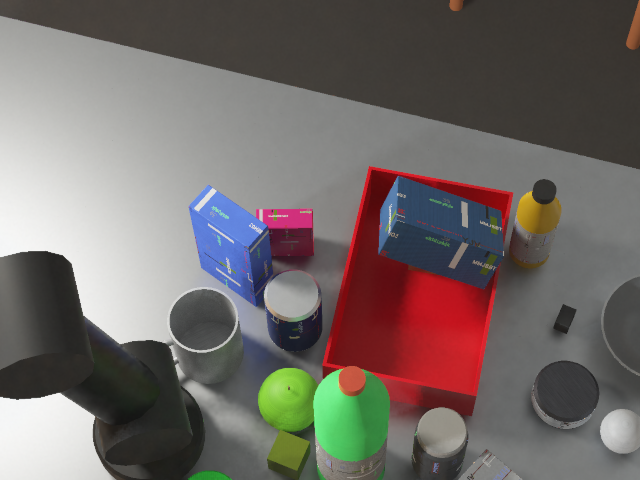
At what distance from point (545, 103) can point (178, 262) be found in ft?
3.966

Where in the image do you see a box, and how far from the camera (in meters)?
(232,244), 1.834 meters

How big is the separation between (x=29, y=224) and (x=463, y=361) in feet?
2.090

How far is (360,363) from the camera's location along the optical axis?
1.925 m

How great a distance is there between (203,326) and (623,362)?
1.840 feet

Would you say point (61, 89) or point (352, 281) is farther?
point (61, 89)

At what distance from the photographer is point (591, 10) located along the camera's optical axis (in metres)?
3.067

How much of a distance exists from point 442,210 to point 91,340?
1.780 feet

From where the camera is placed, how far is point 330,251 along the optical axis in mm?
2004

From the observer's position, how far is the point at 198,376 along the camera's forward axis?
6.230 feet

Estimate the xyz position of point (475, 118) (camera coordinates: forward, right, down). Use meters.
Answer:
(2.951, 0.318, -0.249)

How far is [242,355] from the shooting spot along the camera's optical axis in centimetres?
192.6

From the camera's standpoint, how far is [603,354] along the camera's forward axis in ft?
6.328

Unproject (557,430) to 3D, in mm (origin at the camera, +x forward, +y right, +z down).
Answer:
(1882, 310, 249)

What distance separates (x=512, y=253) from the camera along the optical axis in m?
1.983

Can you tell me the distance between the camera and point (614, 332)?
192.5 cm

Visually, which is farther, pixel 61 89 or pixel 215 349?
pixel 61 89

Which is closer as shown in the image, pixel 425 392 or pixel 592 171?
pixel 425 392
